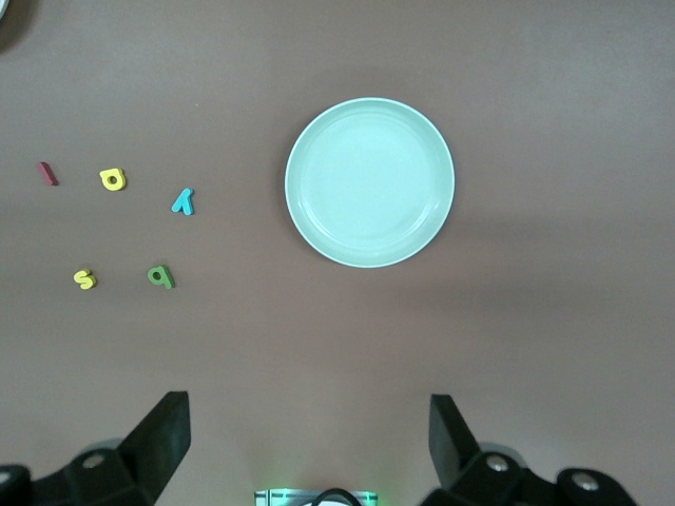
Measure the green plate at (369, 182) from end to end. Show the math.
Actual span ≈ 20.0 cm
Edges: (369, 97), (369, 268)
Apparent span = 268 - 97 = 171 px
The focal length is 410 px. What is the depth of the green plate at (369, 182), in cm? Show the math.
Distance = focal length * actual span / apparent span = 410 * 20.0 / 171 = 48.0 cm
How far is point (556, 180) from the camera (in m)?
0.504
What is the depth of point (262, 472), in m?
0.640
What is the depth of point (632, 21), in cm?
45.2
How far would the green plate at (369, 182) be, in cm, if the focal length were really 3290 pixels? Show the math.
Distance = focal length * actual span / apparent span = 3290 * 20.0 / 171 = 384.8 cm
